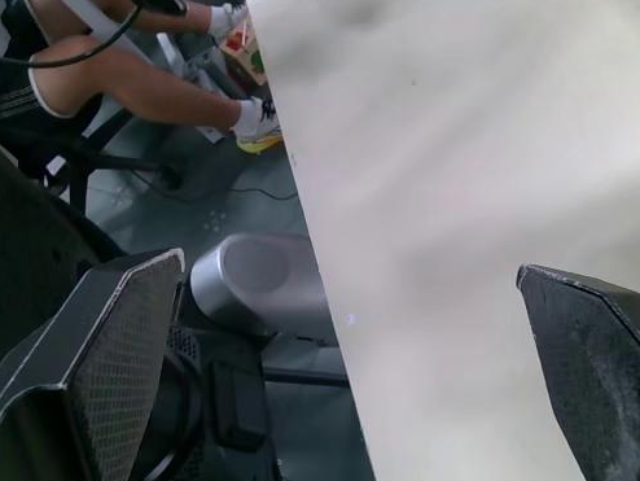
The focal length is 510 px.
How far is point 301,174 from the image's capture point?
0.902 ft

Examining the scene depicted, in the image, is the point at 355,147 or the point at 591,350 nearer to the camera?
the point at 591,350

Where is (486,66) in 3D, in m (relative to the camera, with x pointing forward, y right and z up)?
(0.236, 0.077, 0.081)

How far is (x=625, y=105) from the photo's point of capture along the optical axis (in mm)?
194

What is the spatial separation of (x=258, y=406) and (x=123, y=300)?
12.71 inches

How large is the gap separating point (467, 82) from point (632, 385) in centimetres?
19.5

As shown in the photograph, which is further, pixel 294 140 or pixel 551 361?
pixel 294 140

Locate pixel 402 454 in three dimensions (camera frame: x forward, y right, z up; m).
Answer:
(0.189, 0.031, -0.080)

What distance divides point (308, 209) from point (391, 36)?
106 mm

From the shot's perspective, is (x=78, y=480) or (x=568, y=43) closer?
(x=78, y=480)

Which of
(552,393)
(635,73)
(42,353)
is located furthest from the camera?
(635,73)

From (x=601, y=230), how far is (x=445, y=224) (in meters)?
0.060

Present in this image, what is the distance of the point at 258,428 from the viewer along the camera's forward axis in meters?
0.367

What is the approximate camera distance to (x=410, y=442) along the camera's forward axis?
189 mm

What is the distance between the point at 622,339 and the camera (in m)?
0.072

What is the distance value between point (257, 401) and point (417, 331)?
0.211 meters

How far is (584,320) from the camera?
8.1 centimetres

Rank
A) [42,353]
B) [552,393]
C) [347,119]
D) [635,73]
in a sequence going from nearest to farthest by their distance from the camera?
[42,353] → [552,393] → [635,73] → [347,119]

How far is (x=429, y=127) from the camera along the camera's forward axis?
240 millimetres

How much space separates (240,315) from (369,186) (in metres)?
0.201

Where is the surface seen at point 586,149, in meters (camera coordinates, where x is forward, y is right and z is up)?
(0.195, 0.102, 0.035)

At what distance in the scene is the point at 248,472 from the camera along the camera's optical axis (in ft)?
1.152

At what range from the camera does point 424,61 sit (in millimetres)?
257
